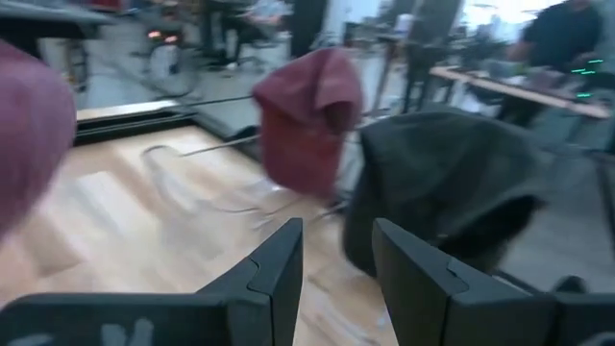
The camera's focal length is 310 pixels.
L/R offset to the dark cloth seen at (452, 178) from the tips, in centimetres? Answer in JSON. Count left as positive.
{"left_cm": -14.5}
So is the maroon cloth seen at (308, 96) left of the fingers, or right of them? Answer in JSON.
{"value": "left"}
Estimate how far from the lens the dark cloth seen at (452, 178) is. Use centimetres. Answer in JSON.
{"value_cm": 33.9}
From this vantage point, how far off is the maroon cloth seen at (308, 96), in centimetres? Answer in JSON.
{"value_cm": 48.0}
